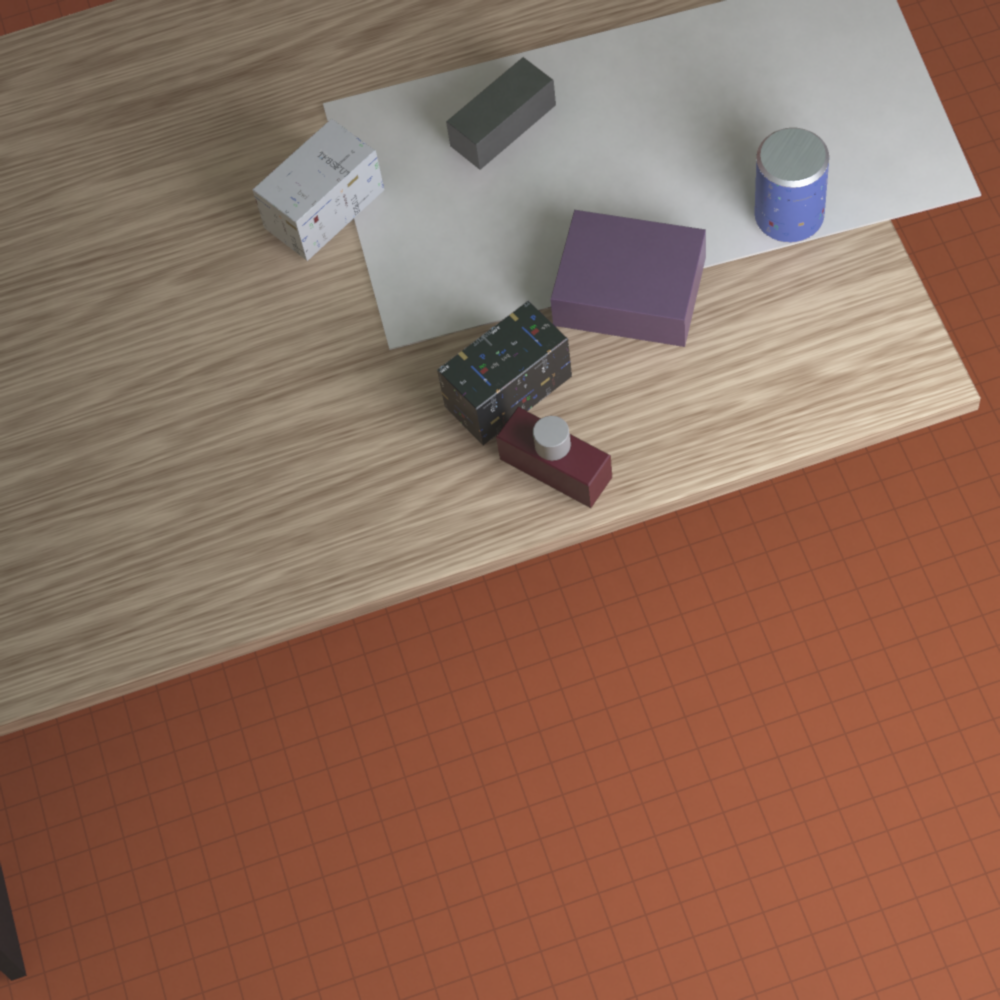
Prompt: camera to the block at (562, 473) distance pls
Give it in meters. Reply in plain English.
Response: About 2.20 m from the camera.

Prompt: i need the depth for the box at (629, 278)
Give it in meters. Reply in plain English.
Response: 2.29 m, roughly.

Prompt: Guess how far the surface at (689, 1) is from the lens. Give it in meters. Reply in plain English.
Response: Somewhere near 2.52 m.

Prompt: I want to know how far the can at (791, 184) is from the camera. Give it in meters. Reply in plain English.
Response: It's about 2.26 m away.

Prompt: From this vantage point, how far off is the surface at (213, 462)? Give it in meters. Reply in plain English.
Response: 2.30 m from the camera.

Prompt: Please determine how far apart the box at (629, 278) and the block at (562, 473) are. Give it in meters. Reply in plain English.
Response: The distance is about 0.23 m.

